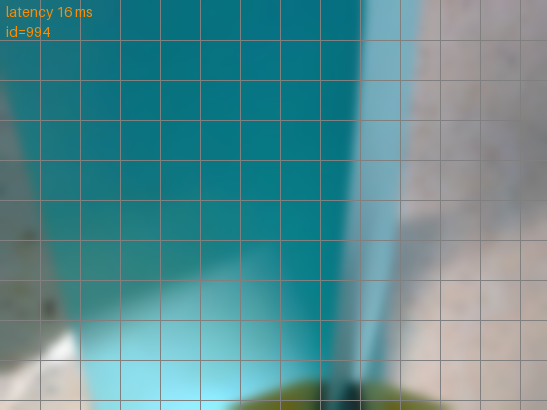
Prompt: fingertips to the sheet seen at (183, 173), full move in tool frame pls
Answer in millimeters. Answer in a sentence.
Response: Using the gripper's own axes, the move from the fingertips to the sheet seen at (183, 173) is 33 millimeters to the left, 36 millimeters up and 27 millimeters forward.

